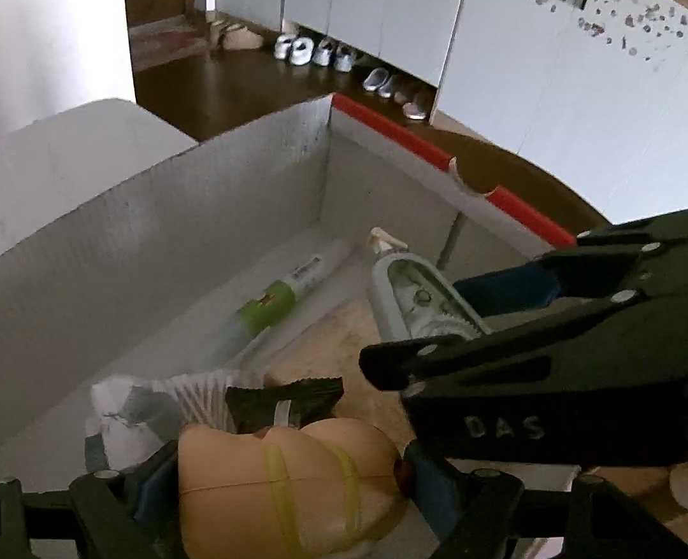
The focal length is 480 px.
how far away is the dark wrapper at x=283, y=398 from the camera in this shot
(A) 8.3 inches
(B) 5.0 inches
A

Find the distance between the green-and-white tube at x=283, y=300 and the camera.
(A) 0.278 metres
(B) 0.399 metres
A

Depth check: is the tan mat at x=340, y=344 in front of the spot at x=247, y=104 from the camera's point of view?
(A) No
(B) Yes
B

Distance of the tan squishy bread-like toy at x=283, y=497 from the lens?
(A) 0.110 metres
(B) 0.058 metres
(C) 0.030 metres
A

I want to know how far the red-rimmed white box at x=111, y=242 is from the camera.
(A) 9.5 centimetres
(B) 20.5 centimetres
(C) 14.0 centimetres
B

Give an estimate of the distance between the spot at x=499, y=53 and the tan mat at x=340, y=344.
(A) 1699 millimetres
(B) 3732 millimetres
A

